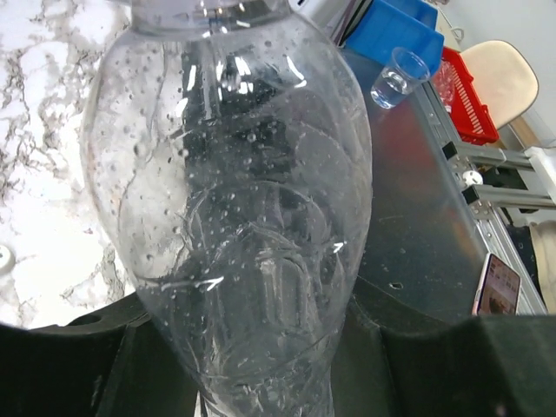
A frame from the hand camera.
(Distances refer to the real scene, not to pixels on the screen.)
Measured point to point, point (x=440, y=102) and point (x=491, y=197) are 0.285 metres apart.
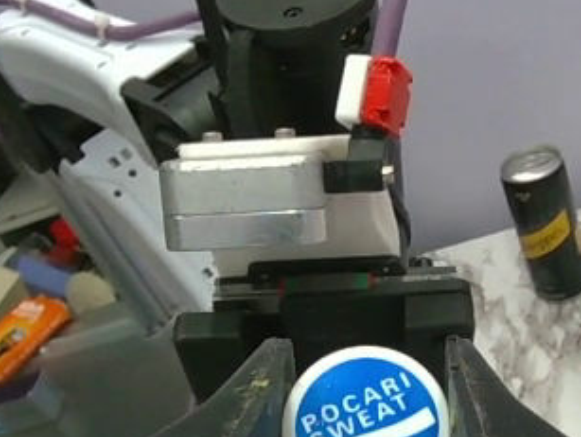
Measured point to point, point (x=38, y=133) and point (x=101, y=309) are 0.527 metres apart.
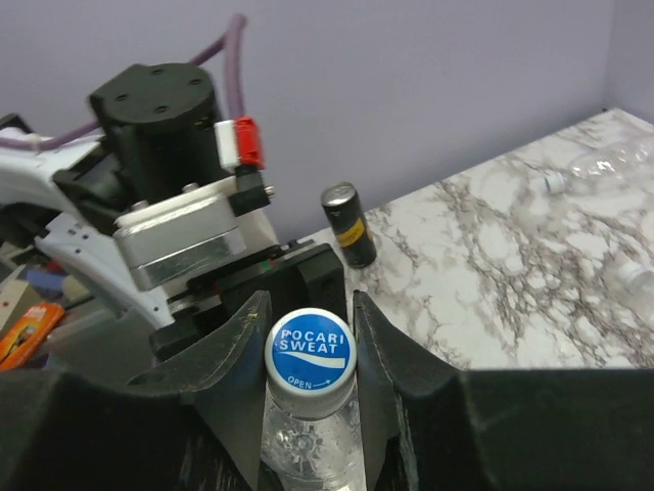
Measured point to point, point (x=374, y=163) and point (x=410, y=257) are 0.205 metres apart.
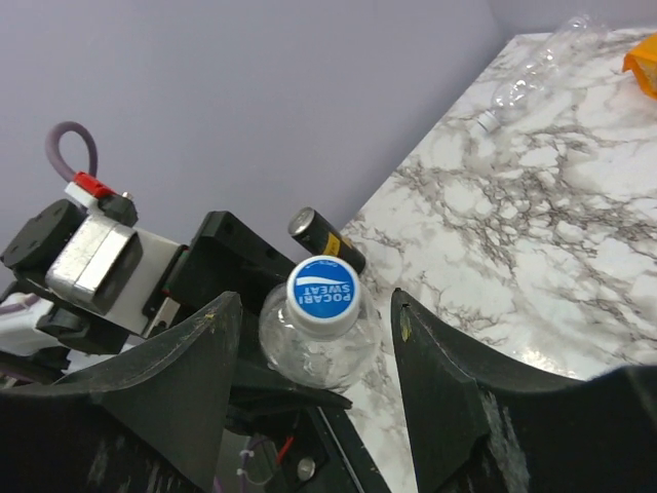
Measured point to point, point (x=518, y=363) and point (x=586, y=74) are 0.692 metres apart.
